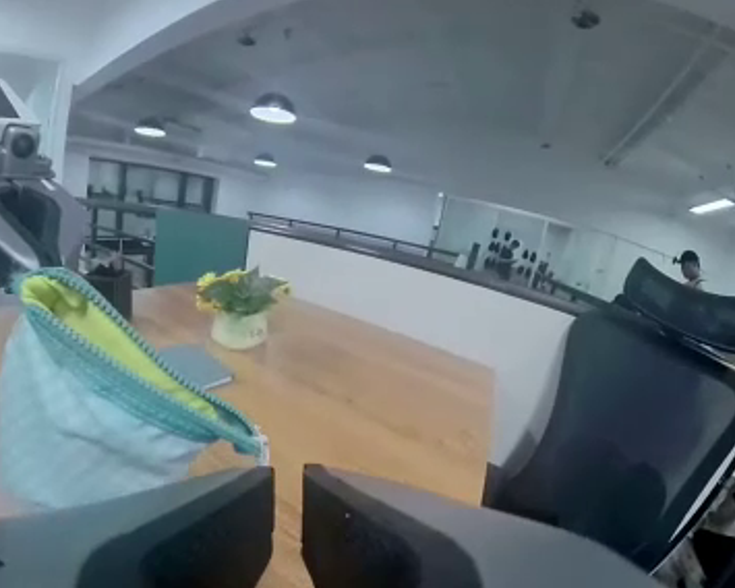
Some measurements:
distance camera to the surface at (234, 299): 592mm
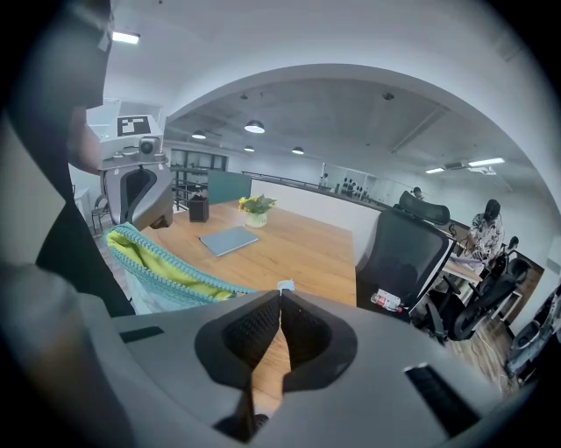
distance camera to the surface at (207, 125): 3901mm
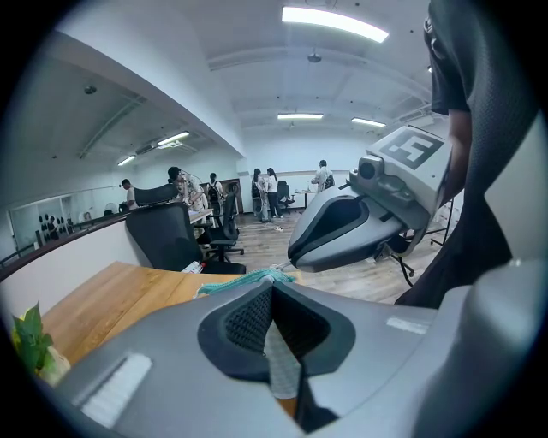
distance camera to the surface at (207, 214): 1890mm
